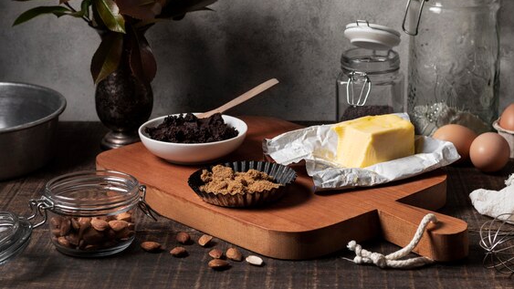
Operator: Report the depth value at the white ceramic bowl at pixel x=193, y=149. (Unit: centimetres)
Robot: The depth is 152.3 centimetres.
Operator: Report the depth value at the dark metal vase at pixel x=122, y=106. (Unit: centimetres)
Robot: The depth is 164.8 centimetres.
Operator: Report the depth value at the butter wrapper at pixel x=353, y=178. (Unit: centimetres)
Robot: The depth is 147.9 centimetres.
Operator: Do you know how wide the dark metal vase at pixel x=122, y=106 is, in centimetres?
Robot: Around 7.2 centimetres across.
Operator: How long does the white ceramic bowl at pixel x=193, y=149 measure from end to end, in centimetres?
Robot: It measures roughly 11.5 centimetres.
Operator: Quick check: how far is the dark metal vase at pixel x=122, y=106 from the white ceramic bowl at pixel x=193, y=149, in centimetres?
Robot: 16.5 centimetres
